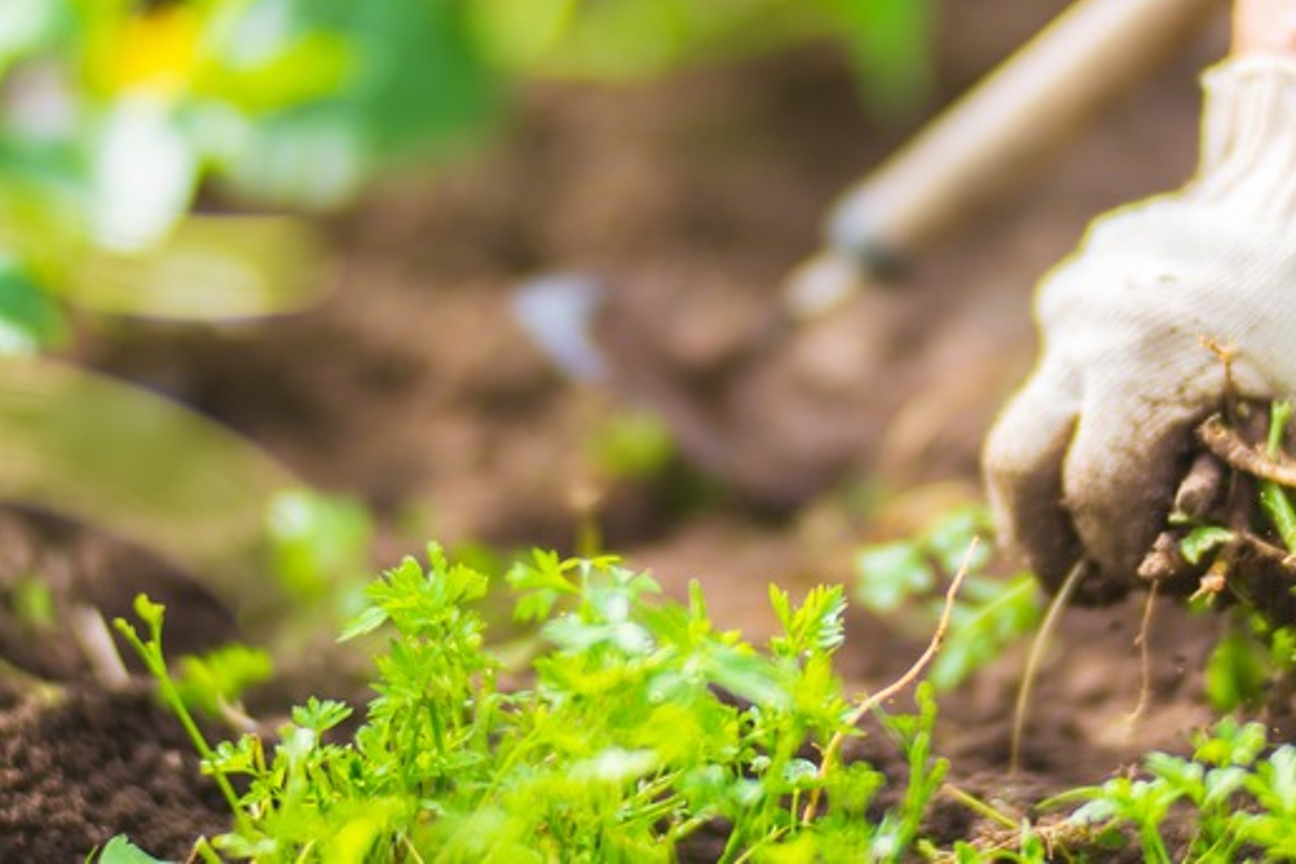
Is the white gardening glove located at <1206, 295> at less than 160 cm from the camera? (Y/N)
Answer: Y
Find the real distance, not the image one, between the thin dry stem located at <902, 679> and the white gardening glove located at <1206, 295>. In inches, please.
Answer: 5.7
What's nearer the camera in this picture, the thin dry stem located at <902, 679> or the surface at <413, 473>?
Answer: thin dry stem located at <902, 679>
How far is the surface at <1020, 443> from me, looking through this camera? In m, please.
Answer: 0.803
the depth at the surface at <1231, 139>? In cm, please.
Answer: 83.6
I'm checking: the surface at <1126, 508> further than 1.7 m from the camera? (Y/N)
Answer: N
